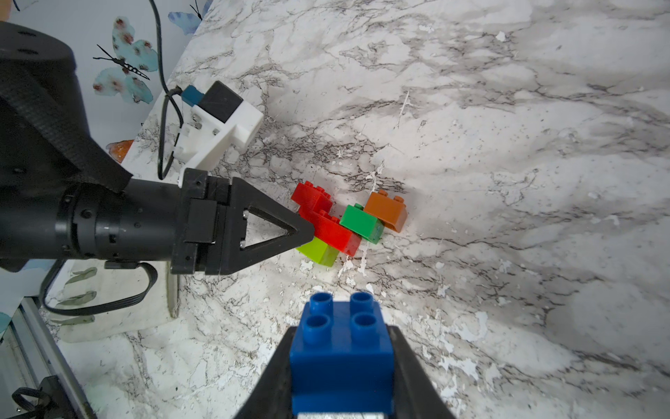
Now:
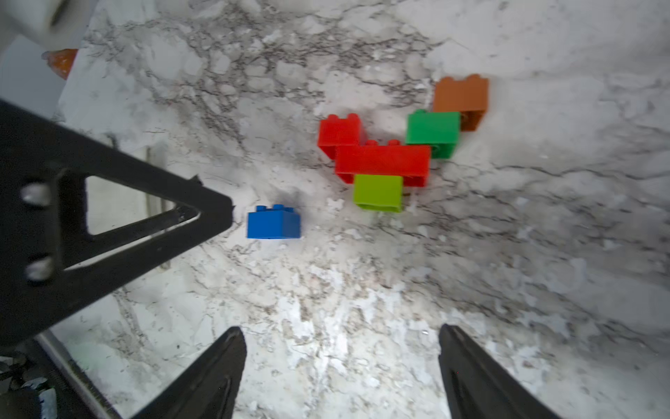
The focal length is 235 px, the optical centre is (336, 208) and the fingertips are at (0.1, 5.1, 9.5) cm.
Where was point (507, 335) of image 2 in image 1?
[432, 377]
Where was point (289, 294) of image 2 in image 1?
[268, 340]
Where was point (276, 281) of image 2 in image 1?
[259, 330]
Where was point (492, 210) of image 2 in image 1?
[419, 272]
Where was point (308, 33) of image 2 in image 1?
[294, 137]
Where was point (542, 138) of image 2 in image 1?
[452, 217]
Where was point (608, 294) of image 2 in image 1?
[504, 342]
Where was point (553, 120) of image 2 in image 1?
[458, 204]
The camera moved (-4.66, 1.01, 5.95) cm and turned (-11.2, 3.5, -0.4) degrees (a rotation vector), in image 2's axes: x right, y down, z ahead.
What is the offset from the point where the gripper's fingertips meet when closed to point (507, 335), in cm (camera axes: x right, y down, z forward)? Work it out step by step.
In image 1: (432, 377)
Lens distortion: small
With the camera's turn undone = (432, 377) rotated by (11.2, -3.5, 0.4) degrees = (406, 313)
Shift in x = 406 - 507 = -101 px
Pixels from centre = 406 - 336 = 70 px
Depth = (focal length × move right - pixels from centre × move ahead) / shift = (235 × (-4.66) - 70 × 5.95) / (-101) = (-1095.1 - 416.5) / (-101) = -1511.6 / (-101) = 15.0 cm
Right of the camera ≈ 10.9 cm
Down from the camera ≈ 7.6 cm
Offset = (right, down, depth) - fingertips = (10.9, 7.6, 15.0) - (0.1, 5.1, 9.5) = (10.8, 2.5, 5.5) cm
Between the fingers? no
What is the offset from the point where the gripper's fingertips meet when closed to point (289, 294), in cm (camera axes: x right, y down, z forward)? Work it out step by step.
In image 1: (268, 340)
Lens distortion: small
With the camera's turn undone = (268, 340) rotated by (11.2, -3.5, 0.4) degrees = (258, 286)
Shift in x = 258 - 289 = -31 px
Pixels from centre = 258 - 336 = -78 px
Depth = (focal length × move right - pixels from centre × move ahead) / shift = (235 × (-4.66) - (-78) × 5.95) / (-31) = (-1095.1 - (-464.1)) / (-31) = -631 / (-31) = 20.4 cm
Right of the camera ≈ -4.1 cm
Down from the camera ≈ 7.0 cm
Offset = (right, down, depth) - fingertips = (-4.1, 7.0, 20.4) - (0.1, 5.1, 9.5) = (-4.2, 1.9, 10.9) cm
Between the fingers? no
